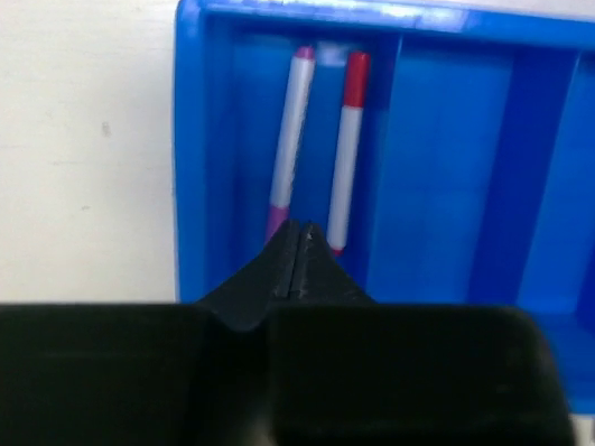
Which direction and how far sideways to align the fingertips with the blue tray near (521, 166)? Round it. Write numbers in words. Right: twelve centimetres
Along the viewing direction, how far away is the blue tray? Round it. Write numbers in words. Twenty-four centimetres
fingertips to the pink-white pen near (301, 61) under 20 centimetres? Yes
